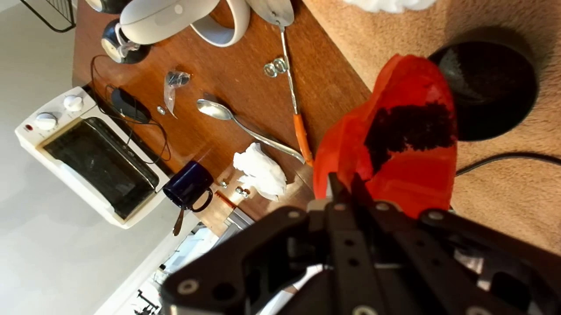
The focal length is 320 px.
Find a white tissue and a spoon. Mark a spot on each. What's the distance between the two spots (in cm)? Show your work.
White tissue: pixel (265, 177), depth ~ 59.2 cm
Spoon: pixel (211, 108), depth ~ 54.2 cm
Gap across the image ~ 14.9 cm
Depth gap = 59.2 - 54.2 = 5.0 cm
Distance = sqrt(gap across the image**2 + depth gap**2) = sqrt(14.9**2 + 5.0**2) = 15.7 cm
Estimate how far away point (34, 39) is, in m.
1.673
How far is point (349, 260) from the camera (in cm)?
8.9
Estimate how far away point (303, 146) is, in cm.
46.0
